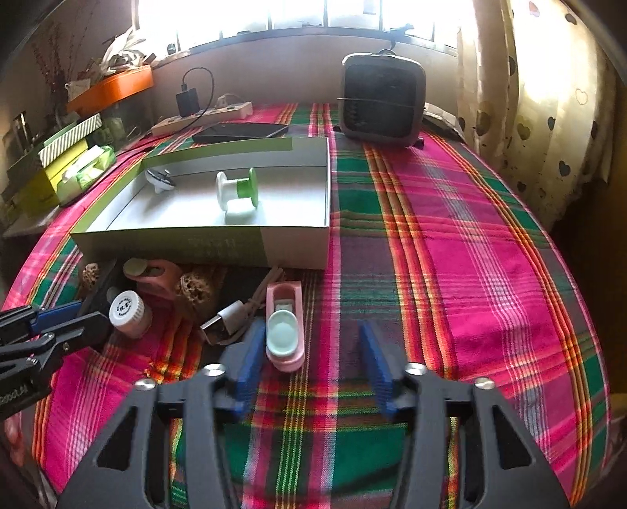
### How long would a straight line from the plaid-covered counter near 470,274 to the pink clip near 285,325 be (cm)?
13.6cm

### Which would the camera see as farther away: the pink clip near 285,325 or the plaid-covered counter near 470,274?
the plaid-covered counter

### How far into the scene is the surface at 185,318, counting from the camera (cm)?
12.3cm

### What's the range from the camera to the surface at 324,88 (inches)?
19.3in

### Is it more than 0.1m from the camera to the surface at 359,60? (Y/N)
Y

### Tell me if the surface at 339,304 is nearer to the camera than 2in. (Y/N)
N

